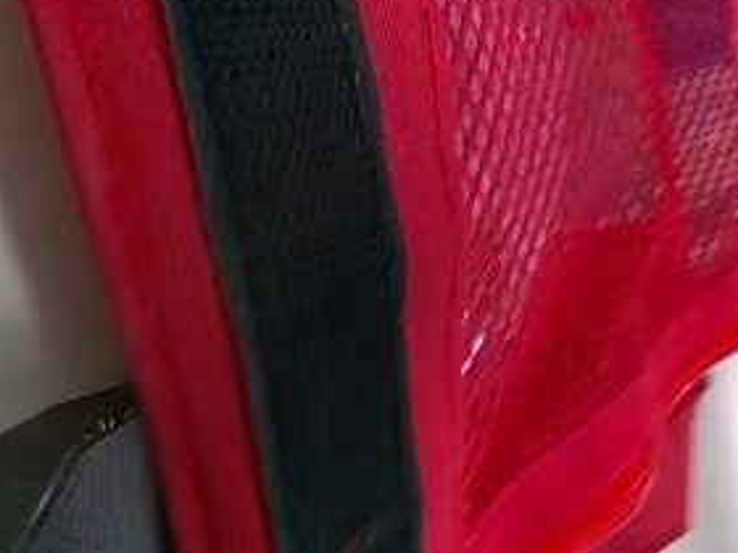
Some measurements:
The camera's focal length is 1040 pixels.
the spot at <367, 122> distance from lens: 0.101 meters
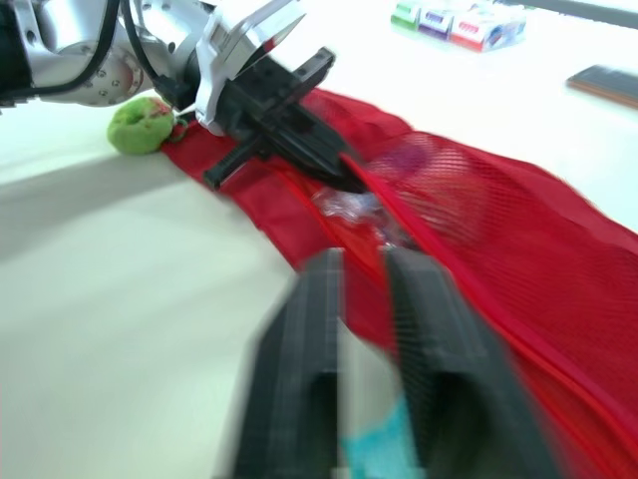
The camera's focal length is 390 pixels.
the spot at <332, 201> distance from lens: 0.240 meters
